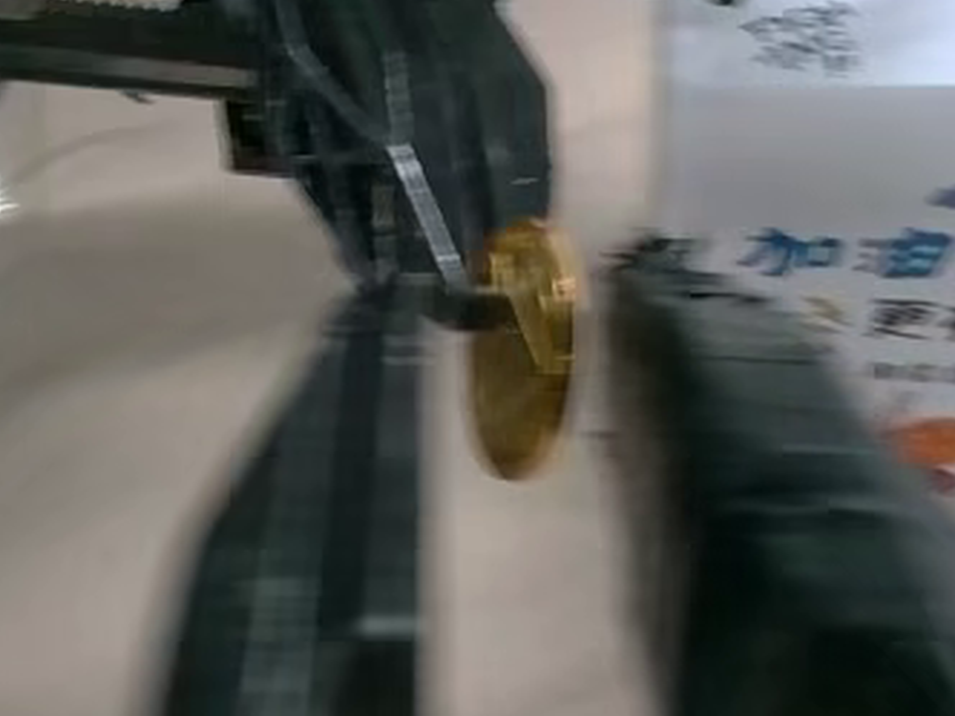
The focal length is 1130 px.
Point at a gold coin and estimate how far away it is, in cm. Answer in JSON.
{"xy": [524, 355], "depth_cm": 10.5}
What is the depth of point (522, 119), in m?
0.141
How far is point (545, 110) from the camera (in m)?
0.146
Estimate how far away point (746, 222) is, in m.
0.234
